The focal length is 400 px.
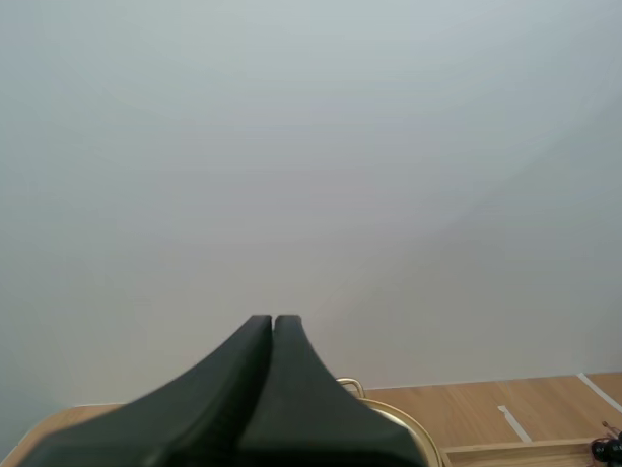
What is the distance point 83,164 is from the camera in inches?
18.97

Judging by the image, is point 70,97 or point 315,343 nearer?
point 70,97

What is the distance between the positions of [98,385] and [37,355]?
0.094 meters

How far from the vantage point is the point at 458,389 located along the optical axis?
0.617 m

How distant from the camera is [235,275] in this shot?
21.72 inches

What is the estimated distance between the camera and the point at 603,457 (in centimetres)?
44.2

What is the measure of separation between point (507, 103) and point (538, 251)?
0.223 m

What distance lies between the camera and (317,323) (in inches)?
22.93

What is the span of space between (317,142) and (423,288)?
0.264 meters

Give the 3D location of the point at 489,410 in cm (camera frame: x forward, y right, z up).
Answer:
(56.9, 25.9, -25.7)

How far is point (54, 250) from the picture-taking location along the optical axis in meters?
0.515

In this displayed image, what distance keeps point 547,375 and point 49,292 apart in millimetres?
759

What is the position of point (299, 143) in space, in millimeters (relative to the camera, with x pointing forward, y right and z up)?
(502, -14, 114)

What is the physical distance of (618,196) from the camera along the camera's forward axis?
0.569 meters

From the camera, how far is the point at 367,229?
548 mm

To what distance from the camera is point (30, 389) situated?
0.580m

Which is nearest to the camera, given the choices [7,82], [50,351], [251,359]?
[251,359]

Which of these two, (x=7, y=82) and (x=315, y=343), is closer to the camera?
(x=7, y=82)

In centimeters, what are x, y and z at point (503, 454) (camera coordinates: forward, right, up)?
(47.0, 23.1, -26.4)

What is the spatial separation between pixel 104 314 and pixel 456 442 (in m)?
0.507

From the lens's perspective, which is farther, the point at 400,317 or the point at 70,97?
the point at 400,317

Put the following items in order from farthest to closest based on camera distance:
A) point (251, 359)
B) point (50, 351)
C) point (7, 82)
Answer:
point (50, 351) → point (7, 82) → point (251, 359)

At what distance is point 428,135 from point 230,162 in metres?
0.259
